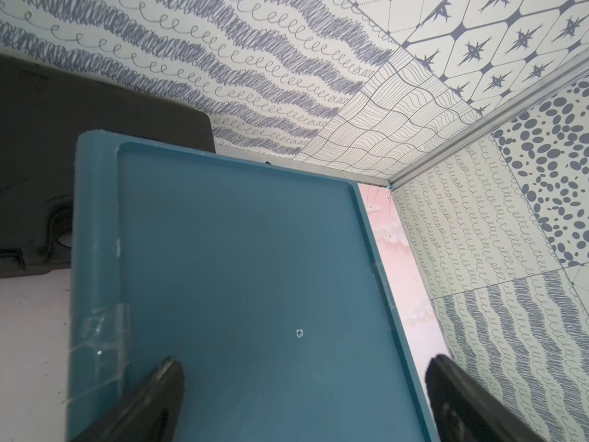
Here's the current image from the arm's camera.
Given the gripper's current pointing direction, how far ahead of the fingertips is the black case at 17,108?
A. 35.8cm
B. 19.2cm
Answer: B
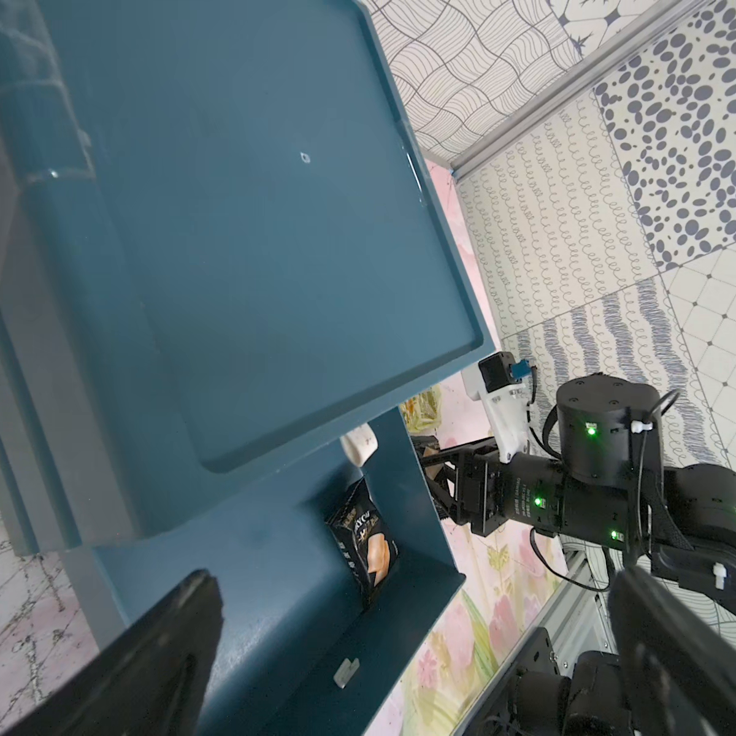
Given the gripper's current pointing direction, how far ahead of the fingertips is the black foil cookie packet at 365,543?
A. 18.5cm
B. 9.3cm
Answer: A
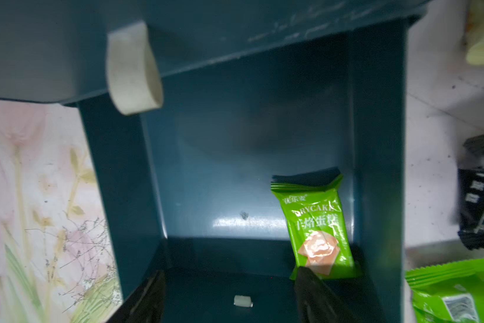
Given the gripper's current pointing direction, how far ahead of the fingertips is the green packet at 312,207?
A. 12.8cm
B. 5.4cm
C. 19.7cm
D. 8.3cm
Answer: B
